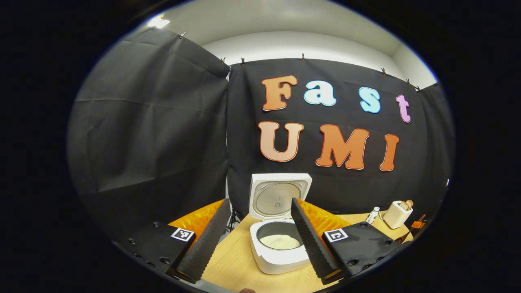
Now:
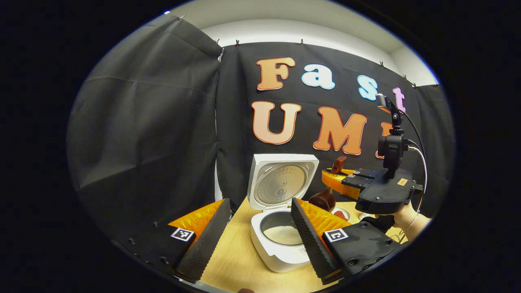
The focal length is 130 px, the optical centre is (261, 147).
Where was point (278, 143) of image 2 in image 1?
[283, 160]
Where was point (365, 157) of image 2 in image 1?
[368, 171]
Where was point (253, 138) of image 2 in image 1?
[261, 156]
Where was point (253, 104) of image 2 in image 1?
[259, 124]
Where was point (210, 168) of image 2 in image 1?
[222, 182]
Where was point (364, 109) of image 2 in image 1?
[366, 123]
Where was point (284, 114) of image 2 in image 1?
[288, 133]
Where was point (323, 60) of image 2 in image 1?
[324, 75]
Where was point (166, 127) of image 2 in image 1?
[181, 146]
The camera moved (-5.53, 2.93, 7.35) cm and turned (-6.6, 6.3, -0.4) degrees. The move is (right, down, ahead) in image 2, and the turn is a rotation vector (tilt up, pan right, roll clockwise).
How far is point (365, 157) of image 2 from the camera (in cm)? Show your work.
In image 1: (368, 171)
Lens distortion: too large to triangulate
Depth by eye: about 68.6 cm
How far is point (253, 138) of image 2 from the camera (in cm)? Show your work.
In image 1: (261, 156)
Lens distortion: small
With the camera's turn undone = (261, 156) rotated by (6.6, -6.3, 0.4) degrees = (247, 141)
Disparity in x = 247 - 253 = -6 px, too small to triangulate
Depth by eye: about 87.9 cm
